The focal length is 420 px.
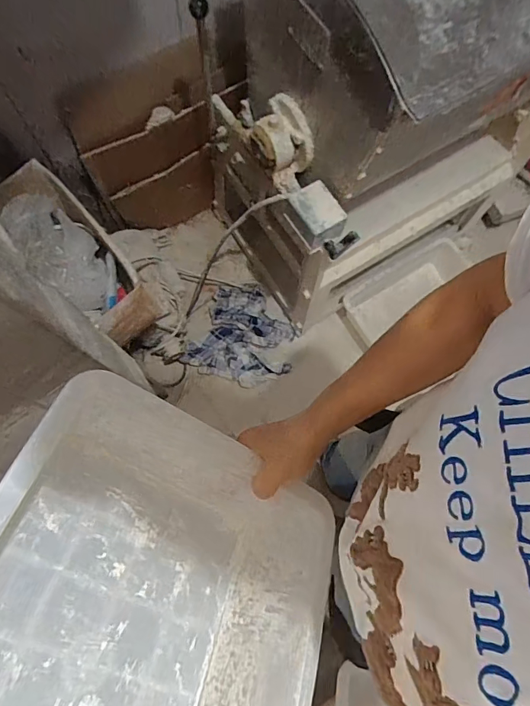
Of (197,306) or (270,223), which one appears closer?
(270,223)

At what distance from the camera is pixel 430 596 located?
251 mm

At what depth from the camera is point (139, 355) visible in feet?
4.152

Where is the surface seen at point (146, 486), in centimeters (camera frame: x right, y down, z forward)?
(-13.4, 15.0, 47.3)

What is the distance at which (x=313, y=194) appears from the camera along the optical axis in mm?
797

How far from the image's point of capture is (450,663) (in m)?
0.227

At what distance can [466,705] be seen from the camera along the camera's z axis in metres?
0.212

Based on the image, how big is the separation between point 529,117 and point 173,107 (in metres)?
0.783

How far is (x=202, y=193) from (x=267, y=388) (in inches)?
24.10

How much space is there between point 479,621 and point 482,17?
2.226 feet

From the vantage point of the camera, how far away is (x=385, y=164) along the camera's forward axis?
73.0 centimetres

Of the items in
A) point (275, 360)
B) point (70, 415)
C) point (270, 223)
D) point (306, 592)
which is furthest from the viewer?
point (275, 360)

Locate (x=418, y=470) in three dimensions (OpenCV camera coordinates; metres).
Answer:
(0.096, 0.073, 0.272)

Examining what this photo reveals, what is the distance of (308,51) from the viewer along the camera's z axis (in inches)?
25.44

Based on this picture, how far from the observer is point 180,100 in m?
0.956

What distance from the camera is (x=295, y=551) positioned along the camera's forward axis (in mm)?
473

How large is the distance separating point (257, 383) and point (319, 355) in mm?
208

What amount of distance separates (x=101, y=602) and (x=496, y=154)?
1.206 meters

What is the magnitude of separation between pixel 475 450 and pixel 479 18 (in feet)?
1.957

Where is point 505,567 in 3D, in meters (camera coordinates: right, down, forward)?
(0.114, 0.102, 0.210)

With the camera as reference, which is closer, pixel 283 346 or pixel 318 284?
pixel 318 284

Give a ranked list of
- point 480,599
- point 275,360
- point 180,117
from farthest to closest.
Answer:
1. point 275,360
2. point 180,117
3. point 480,599

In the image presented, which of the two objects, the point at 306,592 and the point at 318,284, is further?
the point at 318,284
